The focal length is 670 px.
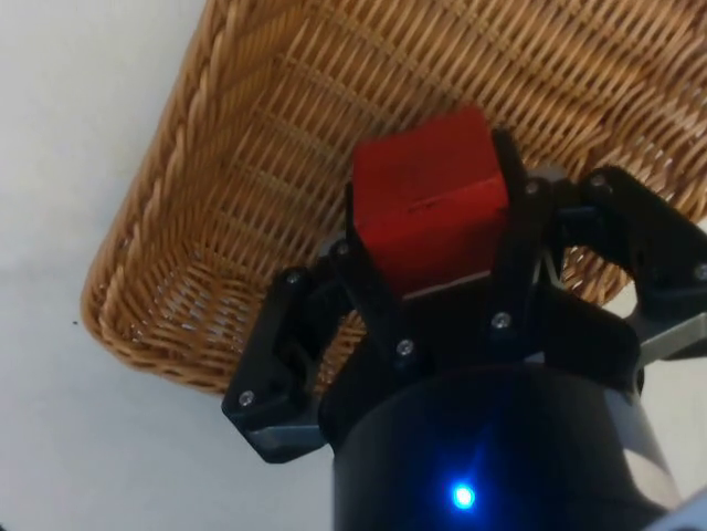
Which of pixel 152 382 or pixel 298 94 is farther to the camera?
pixel 152 382

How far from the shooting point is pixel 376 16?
259 millimetres

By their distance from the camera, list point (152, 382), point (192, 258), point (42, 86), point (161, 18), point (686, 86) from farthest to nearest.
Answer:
1. point (152, 382)
2. point (192, 258)
3. point (42, 86)
4. point (161, 18)
5. point (686, 86)

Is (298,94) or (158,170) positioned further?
(298,94)

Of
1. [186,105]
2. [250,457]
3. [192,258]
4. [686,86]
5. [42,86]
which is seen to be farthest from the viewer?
[250,457]

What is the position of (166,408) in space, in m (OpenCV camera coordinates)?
(-0.119, 0.082, 0.423)

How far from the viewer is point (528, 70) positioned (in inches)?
10.52

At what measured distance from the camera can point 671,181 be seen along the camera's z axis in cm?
25.6

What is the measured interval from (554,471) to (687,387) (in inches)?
13.09

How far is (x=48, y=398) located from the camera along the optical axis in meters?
0.422

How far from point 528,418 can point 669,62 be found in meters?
0.202

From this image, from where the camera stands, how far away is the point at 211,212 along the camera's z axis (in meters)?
0.314

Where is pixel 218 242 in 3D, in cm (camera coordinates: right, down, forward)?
(-6.6, -1.7, 32.5)

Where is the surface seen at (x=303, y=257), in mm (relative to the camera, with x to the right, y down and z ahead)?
(-25, -10, 325)

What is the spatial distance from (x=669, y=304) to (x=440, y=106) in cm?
15.5

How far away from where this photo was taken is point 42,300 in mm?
371

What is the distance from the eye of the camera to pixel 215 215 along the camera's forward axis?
314 millimetres

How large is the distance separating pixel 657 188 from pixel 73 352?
32.1 centimetres

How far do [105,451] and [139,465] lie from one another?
0.96 inches

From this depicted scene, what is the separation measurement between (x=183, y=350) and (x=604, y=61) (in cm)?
21.6

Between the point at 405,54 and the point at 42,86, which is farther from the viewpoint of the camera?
the point at 42,86

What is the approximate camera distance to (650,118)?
0.857 ft

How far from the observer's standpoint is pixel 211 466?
459 mm
